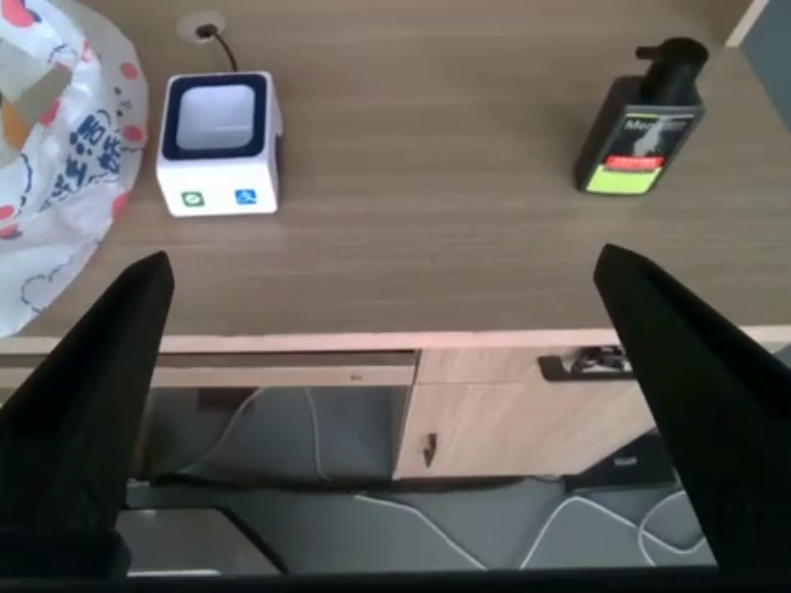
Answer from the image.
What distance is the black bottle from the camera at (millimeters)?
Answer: 402
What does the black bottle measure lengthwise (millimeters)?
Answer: 131
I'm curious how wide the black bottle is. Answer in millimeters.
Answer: 68
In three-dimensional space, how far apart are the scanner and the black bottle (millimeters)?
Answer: 329
